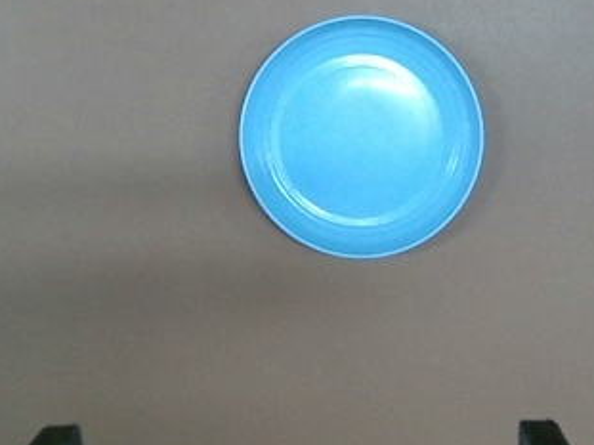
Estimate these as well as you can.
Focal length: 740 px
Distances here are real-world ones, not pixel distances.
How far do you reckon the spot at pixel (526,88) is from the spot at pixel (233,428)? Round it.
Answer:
About 39cm.
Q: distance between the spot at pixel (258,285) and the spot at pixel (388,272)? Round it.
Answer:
Just about 11cm.
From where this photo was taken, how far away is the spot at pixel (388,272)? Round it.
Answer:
It's about 64cm away.
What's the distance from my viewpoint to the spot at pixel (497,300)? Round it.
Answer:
Looks like 63cm.
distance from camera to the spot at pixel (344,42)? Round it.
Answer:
It's about 59cm away.
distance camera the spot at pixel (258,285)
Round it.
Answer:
65cm.
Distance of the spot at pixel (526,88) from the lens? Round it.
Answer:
The camera is 59cm from the spot at pixel (526,88).
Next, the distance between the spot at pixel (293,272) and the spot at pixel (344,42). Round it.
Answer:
My estimate is 20cm.
